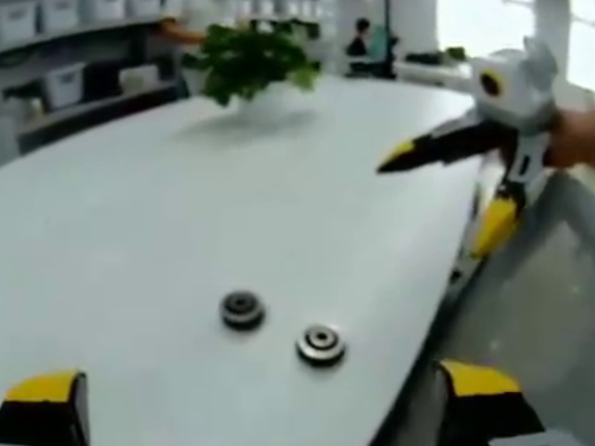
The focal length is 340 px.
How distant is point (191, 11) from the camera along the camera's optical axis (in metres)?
1.415

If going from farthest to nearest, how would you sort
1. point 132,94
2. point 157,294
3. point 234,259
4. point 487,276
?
1. point 132,94
2. point 234,259
3. point 157,294
4. point 487,276

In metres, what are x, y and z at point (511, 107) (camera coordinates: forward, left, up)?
(0.229, -0.182, 0.093)

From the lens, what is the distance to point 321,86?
147.4 centimetres

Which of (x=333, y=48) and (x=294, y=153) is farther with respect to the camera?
(x=333, y=48)

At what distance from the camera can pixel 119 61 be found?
7.443 ft

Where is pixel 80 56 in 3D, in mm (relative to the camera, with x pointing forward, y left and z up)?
(1976, 1641, 1306)

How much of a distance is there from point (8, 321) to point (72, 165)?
565mm

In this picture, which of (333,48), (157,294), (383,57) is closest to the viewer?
(157,294)

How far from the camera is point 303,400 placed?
25.0cm

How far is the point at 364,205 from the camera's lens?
525 mm

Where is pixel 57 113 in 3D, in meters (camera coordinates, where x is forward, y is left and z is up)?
(1.635, 1.474, 0.691)

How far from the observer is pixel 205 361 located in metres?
0.280

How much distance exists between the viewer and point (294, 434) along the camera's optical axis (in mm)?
224

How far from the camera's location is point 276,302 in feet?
1.145

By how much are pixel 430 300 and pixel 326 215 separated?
210mm

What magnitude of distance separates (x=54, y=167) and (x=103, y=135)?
0.843 ft

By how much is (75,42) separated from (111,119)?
28.98 inches

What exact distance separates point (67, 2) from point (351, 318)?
2.299 metres

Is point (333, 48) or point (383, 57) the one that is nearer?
point (383, 57)

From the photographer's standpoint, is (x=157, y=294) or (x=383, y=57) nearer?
(x=157, y=294)

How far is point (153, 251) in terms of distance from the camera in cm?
41.9

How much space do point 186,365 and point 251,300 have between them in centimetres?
9.0
